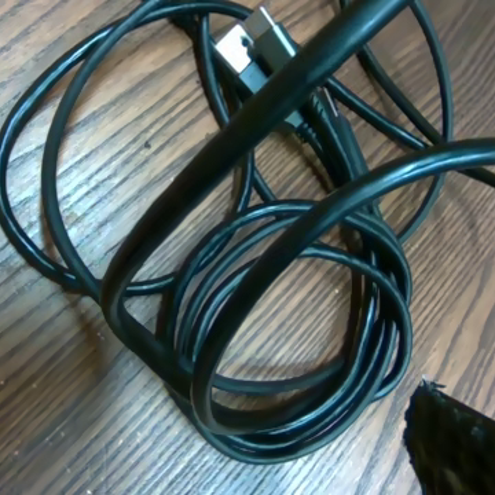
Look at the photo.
Q: Quick sanity check: is the silver-tipped plug at pixel (239, 48) closer than 8 centimetres to the end effector tips?
A: no
